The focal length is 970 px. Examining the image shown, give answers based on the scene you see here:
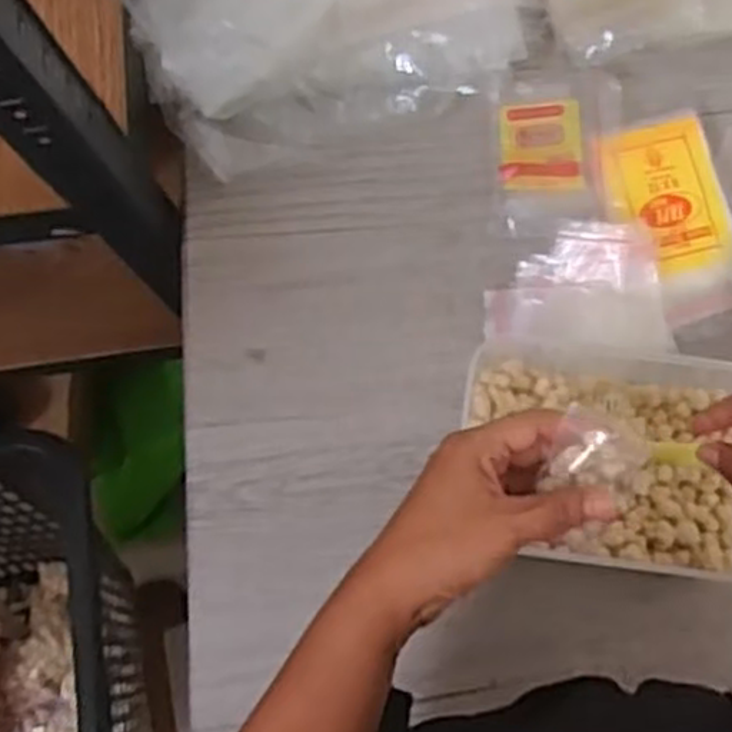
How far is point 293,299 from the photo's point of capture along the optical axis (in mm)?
688

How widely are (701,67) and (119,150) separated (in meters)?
0.417

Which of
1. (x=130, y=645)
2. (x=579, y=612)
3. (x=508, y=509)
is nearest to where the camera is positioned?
(x=508, y=509)

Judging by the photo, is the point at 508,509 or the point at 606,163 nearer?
the point at 508,509

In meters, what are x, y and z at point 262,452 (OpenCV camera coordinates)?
(-0.068, 0.056, 0.667)

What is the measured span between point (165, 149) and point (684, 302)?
383 millimetres

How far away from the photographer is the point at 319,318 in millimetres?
686

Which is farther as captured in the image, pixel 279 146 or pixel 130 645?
pixel 130 645

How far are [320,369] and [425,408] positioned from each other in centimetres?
7.7

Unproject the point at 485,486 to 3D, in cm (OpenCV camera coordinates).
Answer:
(5.9, 5.9, 48.0)

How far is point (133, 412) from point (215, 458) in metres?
0.615

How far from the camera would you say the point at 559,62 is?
0.701 metres

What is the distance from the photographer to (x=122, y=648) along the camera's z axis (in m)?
0.877

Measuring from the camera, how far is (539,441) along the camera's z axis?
497mm

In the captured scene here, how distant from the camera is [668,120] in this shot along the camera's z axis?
2.204 feet

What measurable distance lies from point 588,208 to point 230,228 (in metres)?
0.252

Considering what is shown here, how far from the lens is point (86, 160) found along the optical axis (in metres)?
0.550

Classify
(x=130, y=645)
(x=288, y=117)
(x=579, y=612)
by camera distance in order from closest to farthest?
(x=579, y=612) → (x=288, y=117) → (x=130, y=645)

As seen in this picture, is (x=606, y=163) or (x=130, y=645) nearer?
(x=606, y=163)

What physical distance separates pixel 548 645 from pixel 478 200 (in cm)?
30.2

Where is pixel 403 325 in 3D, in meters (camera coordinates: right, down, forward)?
(0.027, -0.029, 0.681)

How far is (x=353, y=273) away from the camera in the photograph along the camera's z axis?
69.0cm

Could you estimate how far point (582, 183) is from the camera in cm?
66.7
